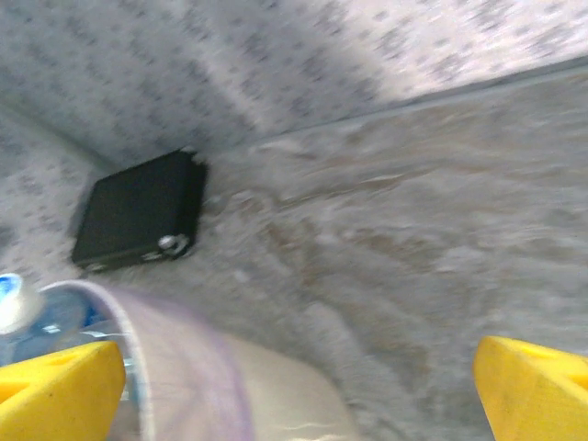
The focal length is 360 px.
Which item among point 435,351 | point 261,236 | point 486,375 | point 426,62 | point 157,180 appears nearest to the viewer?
point 486,375

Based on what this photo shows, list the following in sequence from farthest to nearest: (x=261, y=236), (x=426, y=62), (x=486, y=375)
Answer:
1. (x=261, y=236)
2. (x=426, y=62)
3. (x=486, y=375)

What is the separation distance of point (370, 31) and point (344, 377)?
42.9 centimetres

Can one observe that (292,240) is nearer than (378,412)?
No

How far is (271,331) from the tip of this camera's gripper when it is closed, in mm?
424

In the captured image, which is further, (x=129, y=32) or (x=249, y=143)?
(x=249, y=143)

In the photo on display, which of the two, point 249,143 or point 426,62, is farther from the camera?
point 249,143

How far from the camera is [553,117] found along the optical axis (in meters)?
0.42

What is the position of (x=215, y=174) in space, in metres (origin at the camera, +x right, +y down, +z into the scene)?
(-0.156, -0.092, 0.704)

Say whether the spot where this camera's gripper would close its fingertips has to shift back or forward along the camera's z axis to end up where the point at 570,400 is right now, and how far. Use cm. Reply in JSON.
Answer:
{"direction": "back", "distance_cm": 3.1}

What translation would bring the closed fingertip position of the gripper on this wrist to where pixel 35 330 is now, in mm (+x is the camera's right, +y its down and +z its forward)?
(-172, 36, 140)

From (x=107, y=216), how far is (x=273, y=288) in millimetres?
410

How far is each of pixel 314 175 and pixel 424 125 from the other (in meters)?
0.18

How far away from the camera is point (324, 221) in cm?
52.9

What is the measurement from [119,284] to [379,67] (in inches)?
24.44

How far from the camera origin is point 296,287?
508 millimetres

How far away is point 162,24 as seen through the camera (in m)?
0.49

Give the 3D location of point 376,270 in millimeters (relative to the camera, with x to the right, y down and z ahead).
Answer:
(103, 63, 457)

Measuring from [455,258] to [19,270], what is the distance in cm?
80.5

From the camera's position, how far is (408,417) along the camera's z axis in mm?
373

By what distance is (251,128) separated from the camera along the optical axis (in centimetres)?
67.8

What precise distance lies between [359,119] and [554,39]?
0.26 m

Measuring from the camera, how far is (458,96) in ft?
1.65

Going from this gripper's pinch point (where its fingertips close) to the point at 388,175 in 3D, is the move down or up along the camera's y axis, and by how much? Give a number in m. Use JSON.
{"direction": "up", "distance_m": 0.099}

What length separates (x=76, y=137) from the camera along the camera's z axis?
31.74 inches

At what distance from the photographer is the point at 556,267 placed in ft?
1.19

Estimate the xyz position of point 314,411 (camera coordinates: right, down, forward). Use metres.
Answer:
(0.018, 0.172, 0.322)
